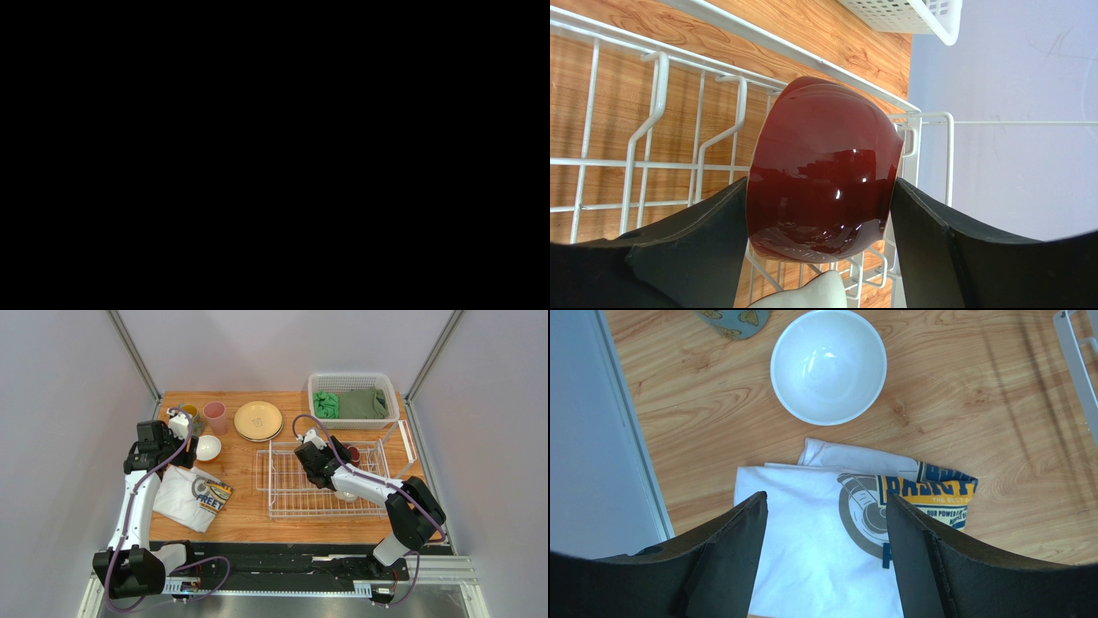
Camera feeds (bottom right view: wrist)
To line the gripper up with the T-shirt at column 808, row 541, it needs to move 2.2 centimeters to the left.
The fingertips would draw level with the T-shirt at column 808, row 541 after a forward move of 5.4 centimeters.
